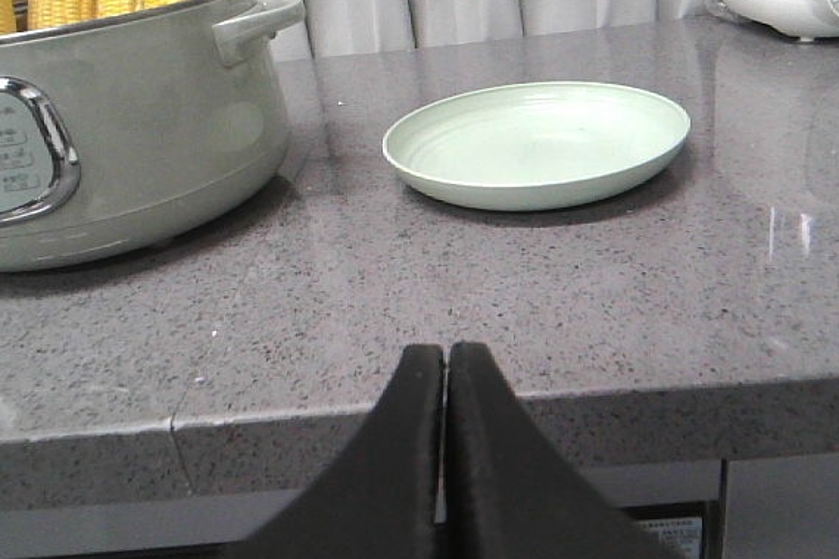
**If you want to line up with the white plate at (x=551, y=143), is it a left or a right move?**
Right.

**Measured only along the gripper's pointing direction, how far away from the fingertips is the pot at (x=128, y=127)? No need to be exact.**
27 centimetres.

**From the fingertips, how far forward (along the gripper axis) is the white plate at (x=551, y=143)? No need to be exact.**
39 centimetres.

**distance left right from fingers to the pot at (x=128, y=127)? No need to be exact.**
Left by 16 centimetres.

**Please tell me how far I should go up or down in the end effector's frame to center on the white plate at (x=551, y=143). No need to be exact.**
Down by 6 centimetres.

